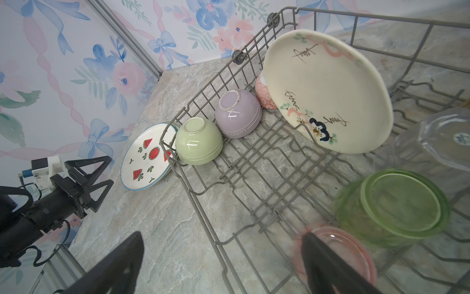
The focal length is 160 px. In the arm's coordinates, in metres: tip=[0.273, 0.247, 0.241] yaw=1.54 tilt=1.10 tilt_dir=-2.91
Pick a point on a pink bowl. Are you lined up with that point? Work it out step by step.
Pink bowl: at (264, 97)
Going straight down, the gripper lands at: (282, 252)
Offset right in the image ≈ 0.023 m, after correcting for the viewing angle (in raw pixels, the point is left of the landing spot)
Offset up in the image ≈ 0.283 m
Image right, in the arm's axes = (cos(yaw), sin(yaw)) = (cos(1.54), sin(1.54)) = (0.031, 1.000)
Image up, in the arm's axes = (-sin(yaw), cos(yaw)) = (-1.000, 0.031)
Move = offset right · image right + offset up · image up = 0.023 · (0.031, 1.000) + 0.283 · (-1.000, 0.031) = (-0.282, 0.032) m
New position = tip + move = (0.273, 0.247) + (-0.282, 0.032) = (-0.009, 0.279) m
Length of the move = √((-0.282)² + 0.032²) = 0.284 m
Lined up (within 0.02 m)? 0.284 ≥ 0.02, so no
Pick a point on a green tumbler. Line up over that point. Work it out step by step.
Green tumbler: at (392, 206)
Going straight down, the gripper lands at: (282, 252)
Offset right in the image ≈ 0.128 m
Offset up in the image ≈ 0.033 m
Image right, in the arm's axes = (cos(yaw), sin(yaw)) = (cos(1.54), sin(1.54)) = (0.031, 1.000)
Image up, in the arm's axes = (-sin(yaw), cos(yaw)) = (-1.000, 0.031)
Move = offset right · image right + offset up · image up = 0.128 · (0.031, 1.000) + 0.033 · (-1.000, 0.031) = (-0.029, 0.129) m
New position = tip + move = (0.273, 0.247) + (-0.029, 0.129) = (0.244, 0.376) m
Length of the move = √((-0.029)² + 0.129²) = 0.132 m
Already lined up (within 0.02 m)? 0.132 ≥ 0.02, so no
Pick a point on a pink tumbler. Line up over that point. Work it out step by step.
Pink tumbler: at (338, 251)
Going straight down, the gripper lands at: (282, 252)
Offset right in the image ≈ 0.057 m
Offset up in the image ≈ -0.006 m
Image right, in the arm's axes = (cos(yaw), sin(yaw)) = (cos(1.54), sin(1.54)) = (0.031, 1.000)
Image up, in the arm's axes = (-sin(yaw), cos(yaw)) = (-1.000, 0.031)
Move = offset right · image right + offset up · image up = 0.057 · (0.031, 1.000) + (-0.006) · (-1.000, 0.031) = (0.008, 0.057) m
New position = tip + move = (0.273, 0.247) + (0.008, 0.057) = (0.281, 0.304) m
Length of the move = √(0.008² + 0.057²) = 0.058 m
Already lined up (within 0.02 m)? 0.058 ≥ 0.02, so no
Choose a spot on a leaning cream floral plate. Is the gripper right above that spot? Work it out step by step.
Leaning cream floral plate: at (328, 89)
Going straight down, the gripper lands at: (282, 252)
Offset right in the image ≈ 0.115 m
Offset up in the image ≈ 0.177 m
Image right, in the arm's axes = (cos(yaw), sin(yaw)) = (cos(1.54), sin(1.54)) = (0.031, 1.000)
Image up, in the arm's axes = (-sin(yaw), cos(yaw)) = (-1.000, 0.031)
Move = offset right · image right + offset up · image up = 0.115 · (0.031, 1.000) + 0.177 · (-1.000, 0.031) = (-0.173, 0.120) m
New position = tip + move = (0.273, 0.247) + (-0.173, 0.120) = (0.100, 0.367) m
Length of the move = √((-0.173)² + 0.120²) = 0.211 m
Lined up (within 0.02 m)? 0.211 ≥ 0.02, so no
